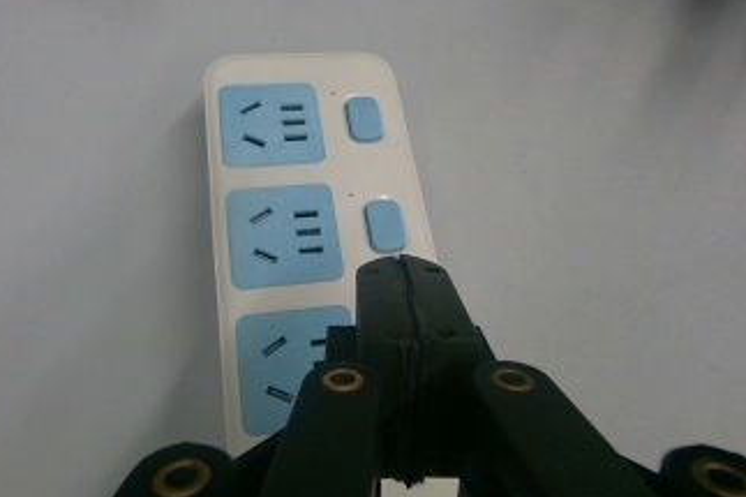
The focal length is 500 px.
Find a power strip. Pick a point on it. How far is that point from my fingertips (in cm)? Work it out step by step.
Where the fingertips would meet: pixel (394, 299), depth ~ 11.4 cm
Power strip: pixel (319, 209), depth ~ 16.6 cm
Forward = object depth - fingertip depth = 16.6 - 11.4 = 5.2 cm
Right of the fingertips ~ -2.0 cm
Down from the fingertips ~ -2.6 cm
Straight-line distance = sqrt(forward**2 + right**2 + down**2) = sqrt(5.2**2 + (-2.0)**2 + (-2.6)**2) = 6.1 cm
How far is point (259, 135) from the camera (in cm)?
17.3
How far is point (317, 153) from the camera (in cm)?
17.3
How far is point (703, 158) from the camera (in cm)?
23.3
